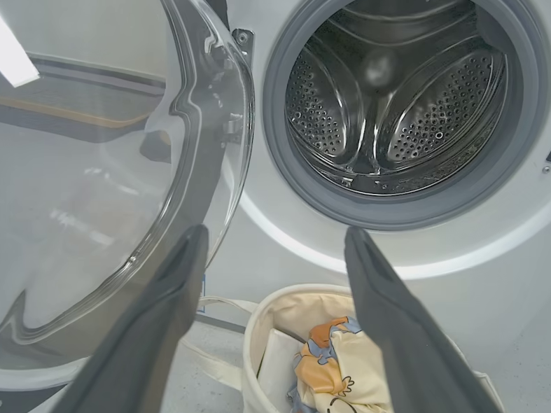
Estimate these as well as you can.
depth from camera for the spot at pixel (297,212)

The range from the camera to the spot at pixel (297,212) is 21.2 inches.

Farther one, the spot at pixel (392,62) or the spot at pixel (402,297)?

Of the pair the spot at pixel (392,62) and the spot at pixel (402,297), the one farther out is the spot at pixel (392,62).

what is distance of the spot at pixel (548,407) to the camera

Along the camera's viewing axis, the spot at pixel (548,407) is 25.1 inches out.

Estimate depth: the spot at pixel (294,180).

Relative to the camera, the spot at pixel (294,180) sits at a depth of 20.1 inches.

